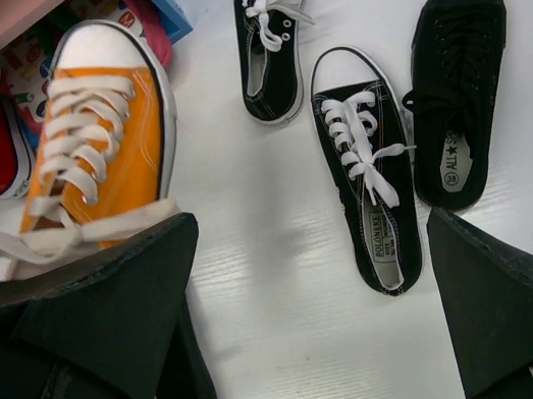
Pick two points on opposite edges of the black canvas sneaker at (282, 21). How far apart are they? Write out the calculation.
Physical size ≈ 7.8 cm
Opposite edges: (237, 25), (309, 19)
Size in the image = √((309 − 237)² + (25 − 19)²) = 72 px
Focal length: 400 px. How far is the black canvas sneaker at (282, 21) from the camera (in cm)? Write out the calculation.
Depth = focal length × physical size ÷ size in the image = 400 × 7.8 ÷ 72 = 43.3 cm
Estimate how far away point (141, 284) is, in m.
0.104
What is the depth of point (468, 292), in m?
0.109
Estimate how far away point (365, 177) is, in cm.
32.6
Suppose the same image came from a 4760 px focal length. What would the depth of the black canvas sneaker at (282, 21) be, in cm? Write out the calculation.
Depth = focal length × physical size ÷ size in the image = 4760 × 7.8 ÷ 72 = 515.7 cm
